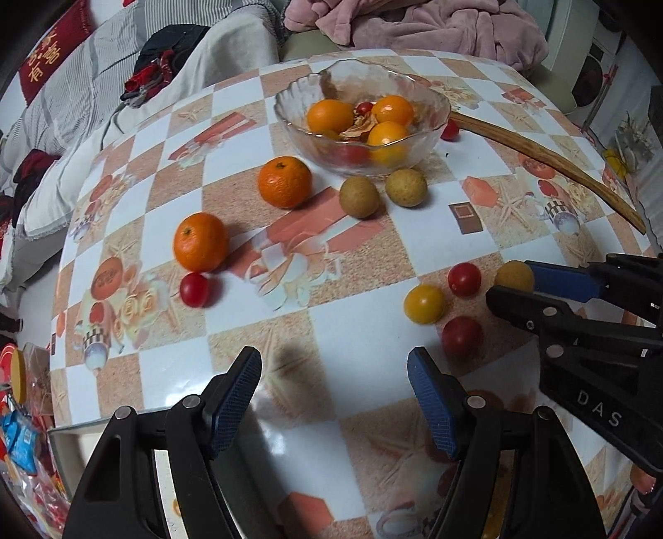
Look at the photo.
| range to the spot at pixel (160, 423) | 6.3 cm |
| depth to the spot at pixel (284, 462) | 11.4 cm |
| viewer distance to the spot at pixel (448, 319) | 13.5 cm |
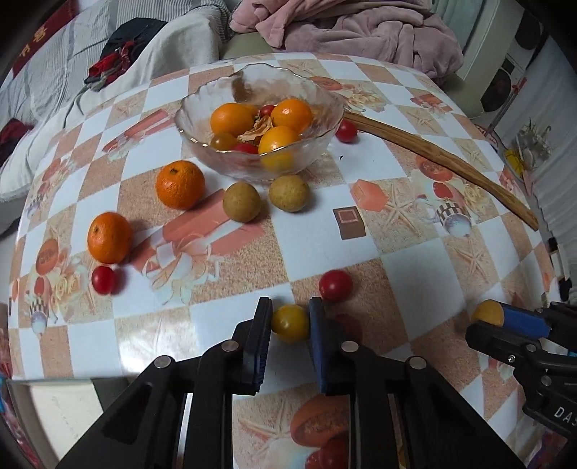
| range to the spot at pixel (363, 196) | 16.7 cm |
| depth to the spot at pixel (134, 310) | 12.2 cm |
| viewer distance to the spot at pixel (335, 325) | 9.5 cm |
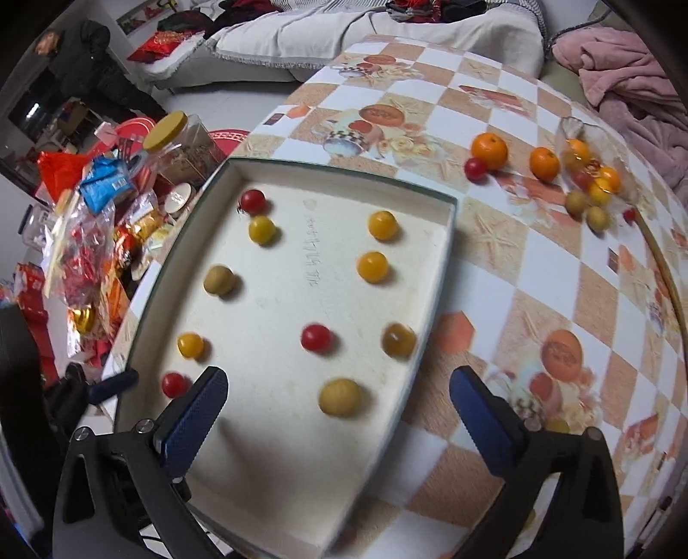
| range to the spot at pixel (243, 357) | 18.9 cm |
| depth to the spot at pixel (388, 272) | 19.2 cm |
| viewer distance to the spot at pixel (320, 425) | 16.7 cm |
